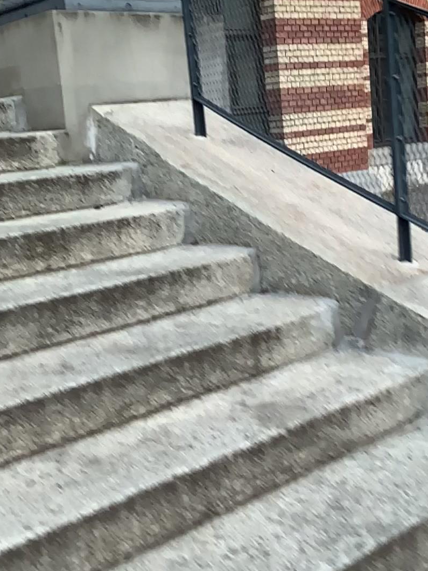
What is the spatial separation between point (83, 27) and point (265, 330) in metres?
1.68

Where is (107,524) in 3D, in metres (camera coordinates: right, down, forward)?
(-0.21, 0.47, 1.71)

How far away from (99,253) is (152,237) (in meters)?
0.20

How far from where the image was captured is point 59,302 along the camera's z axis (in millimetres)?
2456

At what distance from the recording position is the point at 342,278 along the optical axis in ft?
8.40

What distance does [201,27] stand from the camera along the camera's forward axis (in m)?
3.22

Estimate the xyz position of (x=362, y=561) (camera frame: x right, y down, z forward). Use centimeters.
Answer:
(30, 56, 176)

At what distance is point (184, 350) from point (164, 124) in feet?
4.53

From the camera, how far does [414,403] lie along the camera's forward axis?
227cm

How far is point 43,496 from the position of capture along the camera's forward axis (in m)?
1.73

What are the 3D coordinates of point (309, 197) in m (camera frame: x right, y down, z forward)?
(0.34, -0.31, 2.97)

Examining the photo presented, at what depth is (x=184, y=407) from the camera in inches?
84.4

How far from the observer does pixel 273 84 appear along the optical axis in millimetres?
2975

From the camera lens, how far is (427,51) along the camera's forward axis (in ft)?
8.15

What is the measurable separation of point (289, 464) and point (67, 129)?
186 centimetres

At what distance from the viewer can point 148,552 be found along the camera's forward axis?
5.79ft
